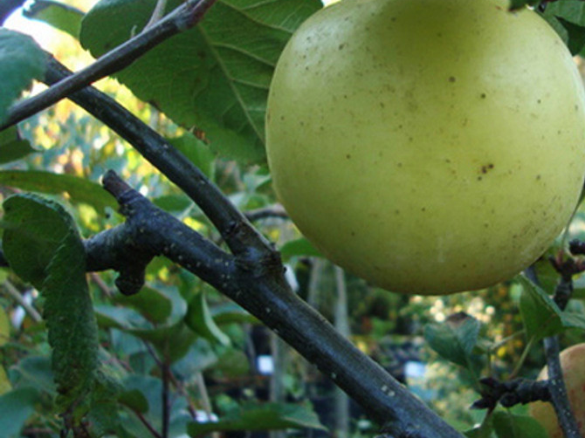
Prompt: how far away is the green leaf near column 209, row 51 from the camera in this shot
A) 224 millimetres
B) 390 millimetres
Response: B) 390 millimetres

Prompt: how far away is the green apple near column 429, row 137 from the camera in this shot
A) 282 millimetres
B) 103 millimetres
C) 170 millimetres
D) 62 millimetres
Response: A) 282 millimetres

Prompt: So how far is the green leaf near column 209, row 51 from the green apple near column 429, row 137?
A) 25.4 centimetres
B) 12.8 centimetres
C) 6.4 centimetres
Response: B) 12.8 centimetres

